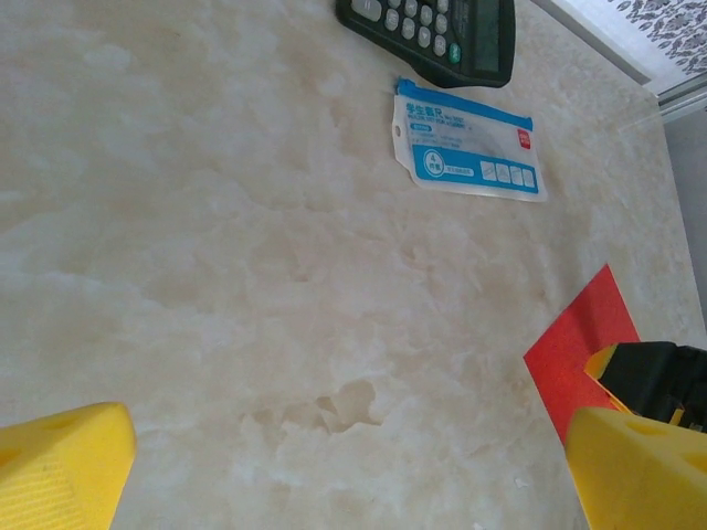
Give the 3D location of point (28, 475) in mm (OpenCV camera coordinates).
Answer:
(-48, 31, 65)

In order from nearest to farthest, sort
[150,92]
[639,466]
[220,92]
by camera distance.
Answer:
[639,466] → [150,92] → [220,92]

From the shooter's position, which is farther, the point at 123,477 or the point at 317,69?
the point at 317,69

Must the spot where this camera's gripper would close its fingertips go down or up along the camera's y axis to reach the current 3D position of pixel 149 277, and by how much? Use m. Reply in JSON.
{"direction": "up", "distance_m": 0.030}

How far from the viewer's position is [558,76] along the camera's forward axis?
486 mm

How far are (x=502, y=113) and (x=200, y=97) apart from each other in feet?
0.91

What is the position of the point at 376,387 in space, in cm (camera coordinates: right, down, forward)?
(1.8, 7.0, 25.8)

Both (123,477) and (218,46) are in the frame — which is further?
(218,46)

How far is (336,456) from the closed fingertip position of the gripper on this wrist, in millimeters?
156

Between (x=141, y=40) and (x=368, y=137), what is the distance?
144mm

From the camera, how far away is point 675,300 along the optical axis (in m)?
0.55

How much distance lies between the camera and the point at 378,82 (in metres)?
0.31

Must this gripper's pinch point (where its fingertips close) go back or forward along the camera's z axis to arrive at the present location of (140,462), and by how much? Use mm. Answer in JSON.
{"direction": "forward", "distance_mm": 89}

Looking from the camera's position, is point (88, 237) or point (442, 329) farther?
point (442, 329)

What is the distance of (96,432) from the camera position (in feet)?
0.27

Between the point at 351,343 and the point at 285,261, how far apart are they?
6.2 cm

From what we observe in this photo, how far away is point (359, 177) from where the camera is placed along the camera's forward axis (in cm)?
28.5

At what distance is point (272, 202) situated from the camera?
24.4 centimetres

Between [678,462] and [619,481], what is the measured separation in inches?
0.53

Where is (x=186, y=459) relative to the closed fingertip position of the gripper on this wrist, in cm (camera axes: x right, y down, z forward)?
(-7.2, 5.1, 9.9)

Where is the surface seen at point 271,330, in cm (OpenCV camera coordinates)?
(-3.9, 3.2, 22.8)

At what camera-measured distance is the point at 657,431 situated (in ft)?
0.26

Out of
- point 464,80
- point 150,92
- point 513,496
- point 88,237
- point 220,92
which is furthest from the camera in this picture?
point 464,80

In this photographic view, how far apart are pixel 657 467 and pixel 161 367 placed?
7.23 inches

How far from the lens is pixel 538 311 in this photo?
1.212 ft

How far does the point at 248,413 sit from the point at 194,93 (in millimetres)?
169

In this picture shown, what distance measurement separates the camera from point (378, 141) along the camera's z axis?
30.1 cm
